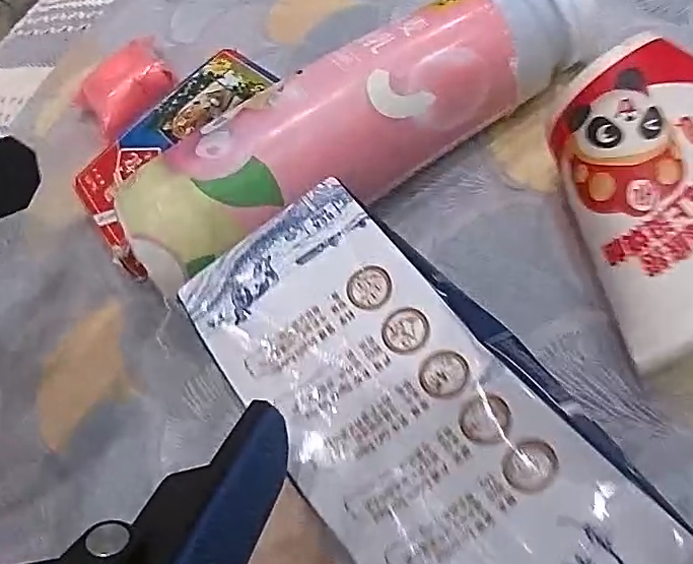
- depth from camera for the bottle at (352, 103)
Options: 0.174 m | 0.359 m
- 0.174 m
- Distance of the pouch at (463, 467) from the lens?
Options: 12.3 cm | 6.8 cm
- 12.3 cm
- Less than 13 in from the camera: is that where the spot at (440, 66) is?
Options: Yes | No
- Yes
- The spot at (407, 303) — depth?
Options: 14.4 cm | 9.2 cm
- 14.4 cm
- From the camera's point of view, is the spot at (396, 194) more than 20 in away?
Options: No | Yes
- No
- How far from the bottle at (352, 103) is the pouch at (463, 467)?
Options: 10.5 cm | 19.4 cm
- 10.5 cm
